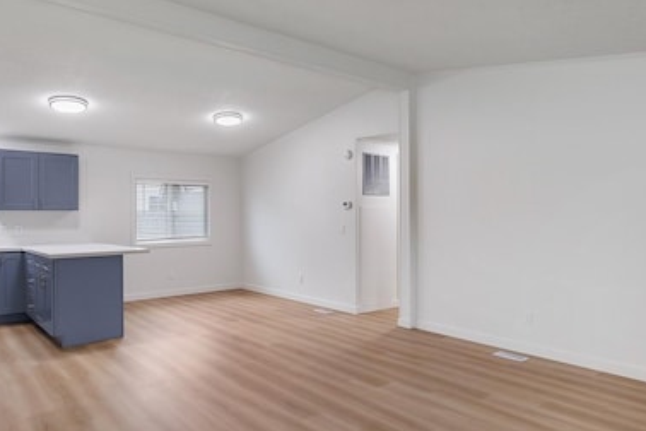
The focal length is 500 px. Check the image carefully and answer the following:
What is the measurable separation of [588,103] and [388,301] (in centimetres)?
354

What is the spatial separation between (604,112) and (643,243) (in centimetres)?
107

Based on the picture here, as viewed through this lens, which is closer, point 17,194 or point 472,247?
point 472,247

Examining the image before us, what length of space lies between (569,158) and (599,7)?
138 cm

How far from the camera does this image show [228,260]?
834cm

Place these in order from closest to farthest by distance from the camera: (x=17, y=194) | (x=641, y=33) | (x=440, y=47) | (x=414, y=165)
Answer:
1. (x=641, y=33)
2. (x=440, y=47)
3. (x=414, y=165)
4. (x=17, y=194)

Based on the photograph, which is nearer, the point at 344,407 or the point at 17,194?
the point at 344,407

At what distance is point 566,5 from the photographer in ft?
9.79

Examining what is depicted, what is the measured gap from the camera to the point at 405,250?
5305mm

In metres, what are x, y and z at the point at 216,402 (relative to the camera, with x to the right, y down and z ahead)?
(-0.70, 1.25, 3.36)

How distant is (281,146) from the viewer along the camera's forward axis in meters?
7.44

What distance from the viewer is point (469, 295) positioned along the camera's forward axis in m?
4.78

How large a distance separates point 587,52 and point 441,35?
1.14 meters

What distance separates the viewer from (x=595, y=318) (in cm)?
384

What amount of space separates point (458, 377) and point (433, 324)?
1.41 metres

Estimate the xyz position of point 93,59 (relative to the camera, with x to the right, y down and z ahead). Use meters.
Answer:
(-1.94, -1.33, 4.43)

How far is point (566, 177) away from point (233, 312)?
4.24 metres

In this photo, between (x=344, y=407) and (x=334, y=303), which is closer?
(x=344, y=407)

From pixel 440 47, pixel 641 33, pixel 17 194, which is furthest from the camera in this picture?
pixel 17 194

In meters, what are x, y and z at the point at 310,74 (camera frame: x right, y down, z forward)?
(-0.11, -1.45, 5.16)

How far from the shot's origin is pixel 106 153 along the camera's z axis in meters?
7.24

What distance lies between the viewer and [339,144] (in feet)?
21.0

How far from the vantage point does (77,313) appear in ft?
15.9
